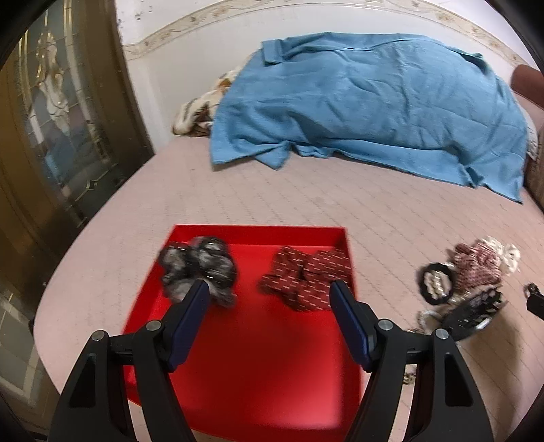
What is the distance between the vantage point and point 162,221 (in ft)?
1.170

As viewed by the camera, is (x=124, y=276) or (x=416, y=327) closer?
(x=416, y=327)

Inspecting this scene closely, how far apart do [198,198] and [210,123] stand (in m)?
0.299

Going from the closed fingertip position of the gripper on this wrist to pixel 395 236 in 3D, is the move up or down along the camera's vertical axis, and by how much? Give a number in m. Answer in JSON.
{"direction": "up", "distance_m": 0.023}

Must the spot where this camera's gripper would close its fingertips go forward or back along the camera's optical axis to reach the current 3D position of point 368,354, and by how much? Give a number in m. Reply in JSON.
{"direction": "back", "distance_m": 0.069}

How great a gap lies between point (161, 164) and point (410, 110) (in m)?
0.691

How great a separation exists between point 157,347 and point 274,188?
1.154ft

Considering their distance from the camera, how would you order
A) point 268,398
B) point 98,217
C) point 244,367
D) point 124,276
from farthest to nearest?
point 98,217
point 124,276
point 244,367
point 268,398

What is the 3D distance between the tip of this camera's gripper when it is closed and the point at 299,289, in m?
0.078

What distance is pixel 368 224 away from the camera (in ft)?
0.967

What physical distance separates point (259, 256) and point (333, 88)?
439 mm

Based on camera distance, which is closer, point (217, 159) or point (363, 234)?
point (363, 234)

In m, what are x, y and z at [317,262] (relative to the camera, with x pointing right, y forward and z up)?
(0.050, 0.215, -0.036)

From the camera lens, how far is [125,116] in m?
0.731

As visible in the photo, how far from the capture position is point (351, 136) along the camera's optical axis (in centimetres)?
43.8

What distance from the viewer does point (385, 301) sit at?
205mm

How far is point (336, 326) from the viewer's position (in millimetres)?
189

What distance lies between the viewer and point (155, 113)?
87.3 cm

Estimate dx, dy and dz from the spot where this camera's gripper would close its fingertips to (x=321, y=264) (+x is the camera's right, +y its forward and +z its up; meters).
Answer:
(0.054, 0.083, -0.003)

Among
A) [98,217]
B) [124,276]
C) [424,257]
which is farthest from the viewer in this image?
[98,217]

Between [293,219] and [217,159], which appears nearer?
[293,219]

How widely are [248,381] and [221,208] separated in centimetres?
27.8

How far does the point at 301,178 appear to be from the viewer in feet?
1.331

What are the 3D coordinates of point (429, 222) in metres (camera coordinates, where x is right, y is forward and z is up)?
(0.269, 0.278, 0.009)

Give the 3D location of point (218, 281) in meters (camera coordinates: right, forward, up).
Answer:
(-0.055, 0.213, -0.057)

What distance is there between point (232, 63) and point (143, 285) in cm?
86.7

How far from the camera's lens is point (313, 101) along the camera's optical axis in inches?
16.32
